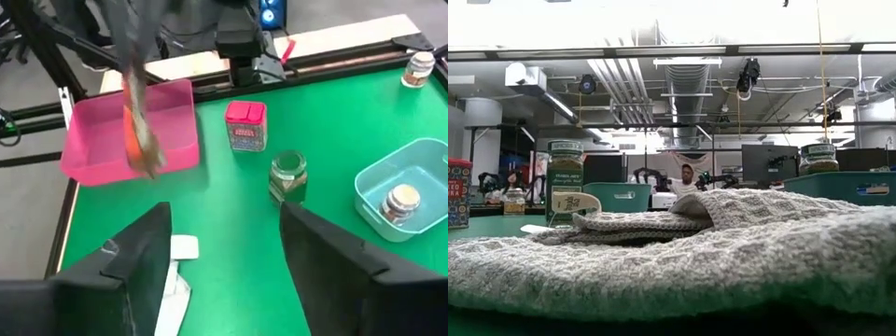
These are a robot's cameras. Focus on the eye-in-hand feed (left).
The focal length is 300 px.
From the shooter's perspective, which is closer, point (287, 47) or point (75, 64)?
point (287, 47)

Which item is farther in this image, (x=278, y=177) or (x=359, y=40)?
(x=359, y=40)

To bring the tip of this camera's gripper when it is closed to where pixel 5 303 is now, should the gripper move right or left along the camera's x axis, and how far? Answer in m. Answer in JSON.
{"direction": "left", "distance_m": 0.027}

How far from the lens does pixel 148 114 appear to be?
2.120 ft

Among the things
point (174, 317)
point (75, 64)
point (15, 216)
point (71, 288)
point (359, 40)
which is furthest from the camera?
point (75, 64)

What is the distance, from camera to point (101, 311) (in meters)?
0.045

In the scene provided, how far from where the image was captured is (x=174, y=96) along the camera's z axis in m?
0.629

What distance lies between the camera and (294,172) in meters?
0.405

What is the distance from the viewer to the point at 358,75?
65.0 cm

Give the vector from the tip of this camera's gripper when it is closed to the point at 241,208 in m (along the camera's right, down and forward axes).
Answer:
(0.025, 0.049, 0.395)

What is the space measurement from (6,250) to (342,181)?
1610 millimetres

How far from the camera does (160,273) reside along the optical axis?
0.279ft

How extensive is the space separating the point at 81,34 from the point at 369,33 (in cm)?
203.6

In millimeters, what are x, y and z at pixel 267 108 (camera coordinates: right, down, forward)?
(88, -122, 632)

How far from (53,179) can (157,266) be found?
1.838m

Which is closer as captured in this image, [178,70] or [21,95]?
[178,70]

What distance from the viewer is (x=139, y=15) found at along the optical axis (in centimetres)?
18.0

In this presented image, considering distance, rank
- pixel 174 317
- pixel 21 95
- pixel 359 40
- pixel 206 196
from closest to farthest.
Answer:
1. pixel 174 317
2. pixel 206 196
3. pixel 359 40
4. pixel 21 95

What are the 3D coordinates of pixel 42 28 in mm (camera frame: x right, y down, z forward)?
(-313, -241, 499)

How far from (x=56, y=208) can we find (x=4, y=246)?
30.0 cm

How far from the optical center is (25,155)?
1808 millimetres

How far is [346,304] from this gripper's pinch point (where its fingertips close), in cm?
4.8

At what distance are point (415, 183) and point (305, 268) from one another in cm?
48.0

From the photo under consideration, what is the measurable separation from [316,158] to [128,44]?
1.409 feet

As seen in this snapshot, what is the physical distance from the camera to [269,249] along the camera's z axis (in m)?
0.459

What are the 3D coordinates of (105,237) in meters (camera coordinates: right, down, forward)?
(-0.202, 0.118, 0.503)

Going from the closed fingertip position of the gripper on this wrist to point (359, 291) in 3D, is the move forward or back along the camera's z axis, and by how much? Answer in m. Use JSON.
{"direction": "back", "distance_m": 0.043}
